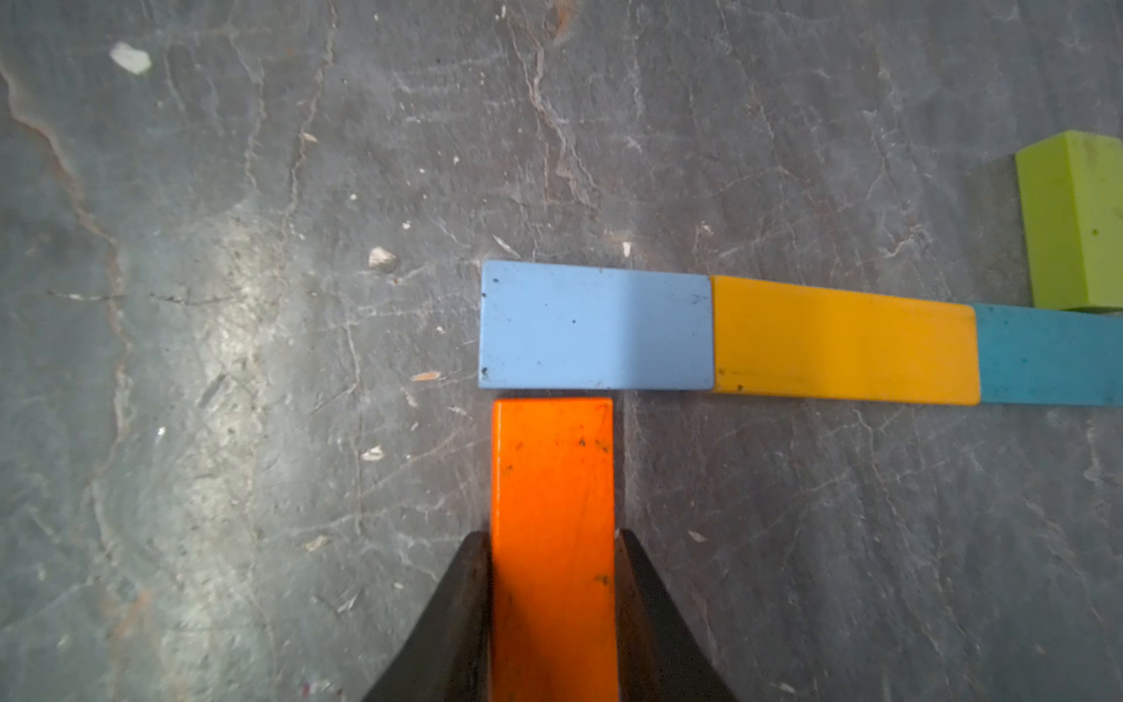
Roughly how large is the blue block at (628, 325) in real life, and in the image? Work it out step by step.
Actual size ~ 6.0 cm
Edge pixels: (480, 324), (712, 326)
Size in the image = sqrt((712 - 480)**2 + (326 - 324)**2) = 232 px
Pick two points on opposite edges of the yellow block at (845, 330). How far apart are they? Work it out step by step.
Actual size ~ 2.9 cm
Edge pixels: (842, 398), (848, 291)
Size in the image = sqrt((848 - 842)**2 + (398 - 291)**2) = 107 px
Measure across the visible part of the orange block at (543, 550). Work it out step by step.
Actual size ~ 2.8 cm
Edge pixels: (492, 550), (614, 550)
Size in the image = 614 - 492 = 122 px
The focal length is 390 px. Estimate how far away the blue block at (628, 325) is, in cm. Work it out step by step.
Depth = focal length * actual size / size in the image = 390 * 6.0 / 232 = 10.1 cm
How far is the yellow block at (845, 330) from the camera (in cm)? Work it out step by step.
Depth = focal length * actual size / size in the image = 390 * 2.9 / 107 = 10.6 cm
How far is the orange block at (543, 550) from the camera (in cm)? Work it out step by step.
Depth = focal length * actual size / size in the image = 390 * 2.8 / 122 = 9.0 cm
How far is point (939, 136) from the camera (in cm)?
14.7
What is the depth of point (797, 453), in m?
0.121
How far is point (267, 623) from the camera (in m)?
0.089
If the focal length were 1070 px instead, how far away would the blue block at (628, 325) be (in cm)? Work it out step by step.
Depth = focal length * actual size / size in the image = 1070 * 6.0 / 232 = 27.7 cm
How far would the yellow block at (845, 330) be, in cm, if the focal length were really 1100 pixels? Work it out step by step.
Depth = focal length * actual size / size in the image = 1100 * 2.9 / 107 = 29.8 cm
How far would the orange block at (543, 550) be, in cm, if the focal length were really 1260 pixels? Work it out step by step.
Depth = focal length * actual size / size in the image = 1260 * 2.8 / 122 = 28.9 cm
